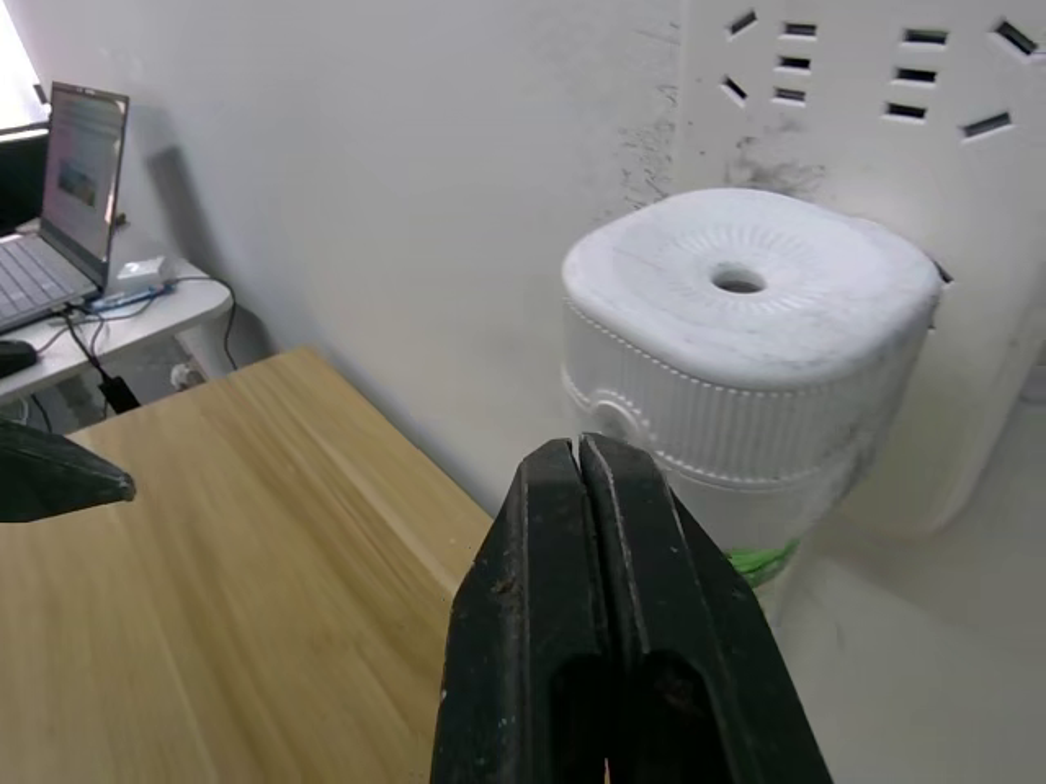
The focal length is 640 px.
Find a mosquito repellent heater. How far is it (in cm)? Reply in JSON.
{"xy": [744, 335], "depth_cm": 10.0}
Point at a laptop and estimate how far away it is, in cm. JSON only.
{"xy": [58, 203], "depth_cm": 89.9}
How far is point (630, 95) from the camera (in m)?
0.204
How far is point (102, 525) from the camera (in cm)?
44.6
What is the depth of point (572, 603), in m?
0.062
